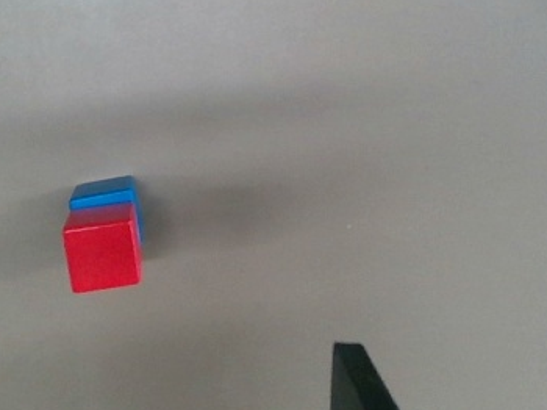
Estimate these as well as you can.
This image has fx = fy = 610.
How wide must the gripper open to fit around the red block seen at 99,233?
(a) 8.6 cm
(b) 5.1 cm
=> (b) 5.1 cm
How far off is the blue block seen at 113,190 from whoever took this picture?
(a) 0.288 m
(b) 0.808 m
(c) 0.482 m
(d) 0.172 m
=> (c) 0.482 m
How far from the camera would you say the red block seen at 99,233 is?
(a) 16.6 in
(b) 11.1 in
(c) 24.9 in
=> (a) 16.6 in
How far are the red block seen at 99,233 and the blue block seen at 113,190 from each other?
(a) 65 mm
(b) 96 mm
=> (a) 65 mm
